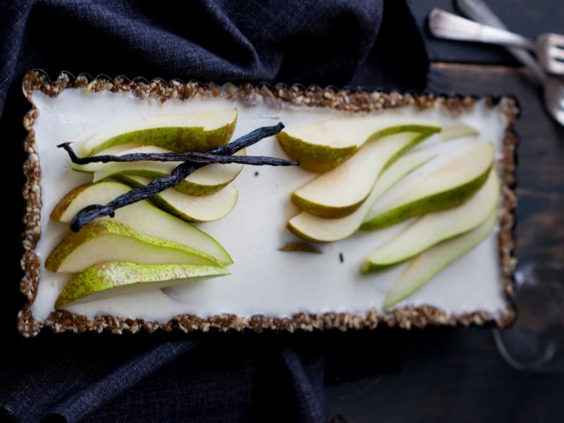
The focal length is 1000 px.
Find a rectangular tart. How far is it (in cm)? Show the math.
Position in the image: (258, 216)
Endpoints: (24, 189), (512, 243)
Size in the image = sqrt((512 - 24)^2 + (243 - 189)^2) = 491 px
True size: about 28.6 cm
Distance = focal length * true size / size in the image = 1000 * 28.6 / 491 = 58.2 cm
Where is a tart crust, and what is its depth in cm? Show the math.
Position in the image: (268, 98)
Endpoints: (24, 195), (515, 205)
Size in the image = sqrt((515 - 24)^2 + (205 - 195)^2) = 491 px
True size: about 28.6 cm
Distance = focal length * true size / size in the image = 1000 * 28.6 / 491 = 58.2 cm
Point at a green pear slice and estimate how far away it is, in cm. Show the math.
Position in the image: (140, 218)
Endpoints: (68, 193), (231, 259)
Size in the image = sqrt((231 - 68)^2 + (259 - 193)^2) = 176 px
True size: about 9.5 cm
Distance = focal length * true size / size in the image = 1000 * 9.5 / 176 = 54.0 cm
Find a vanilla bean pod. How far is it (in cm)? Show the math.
Position in the image: (177, 158)
Endpoints: (57, 146), (295, 163)
Size in the image = sqrt((295 - 57)^2 + (163 - 146)^2) = 239 px
True size: about 12.9 cm
Distance = focal length * true size / size in the image = 1000 * 12.9 / 239 = 54.0 cm
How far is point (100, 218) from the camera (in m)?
0.532
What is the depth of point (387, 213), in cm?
60.3
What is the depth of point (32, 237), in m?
0.531
